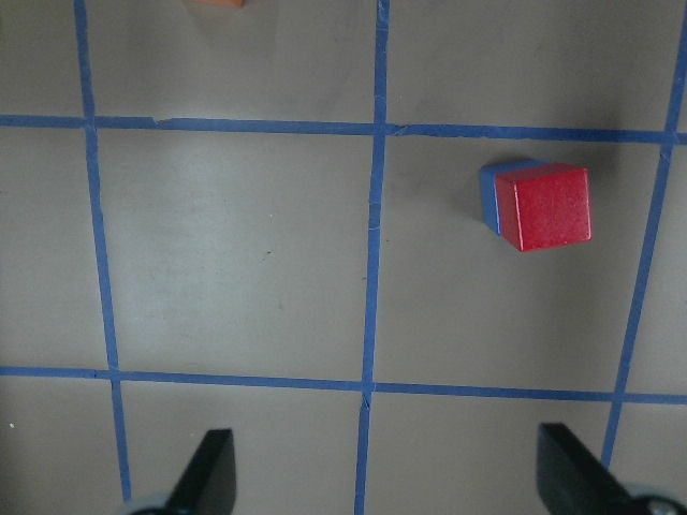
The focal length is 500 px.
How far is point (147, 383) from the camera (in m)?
0.488
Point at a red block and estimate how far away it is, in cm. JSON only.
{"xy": [542, 199], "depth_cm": 33.1}
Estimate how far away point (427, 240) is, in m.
0.440
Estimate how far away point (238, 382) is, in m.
0.485
